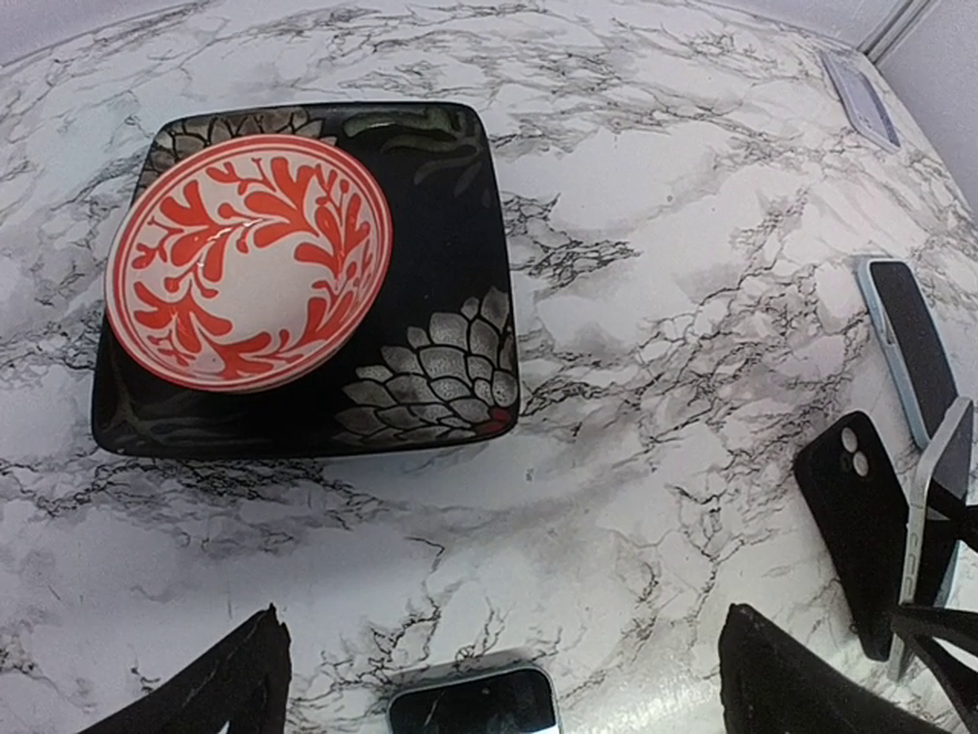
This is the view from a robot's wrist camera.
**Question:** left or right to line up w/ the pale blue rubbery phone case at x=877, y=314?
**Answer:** right

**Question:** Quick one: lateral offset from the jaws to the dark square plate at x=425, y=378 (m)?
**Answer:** left by 0.033 metres

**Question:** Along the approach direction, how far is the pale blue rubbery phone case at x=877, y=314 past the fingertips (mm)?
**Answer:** about 235 millimetres

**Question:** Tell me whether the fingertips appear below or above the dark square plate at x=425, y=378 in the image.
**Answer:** below

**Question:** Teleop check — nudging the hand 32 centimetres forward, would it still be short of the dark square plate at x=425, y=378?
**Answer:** no

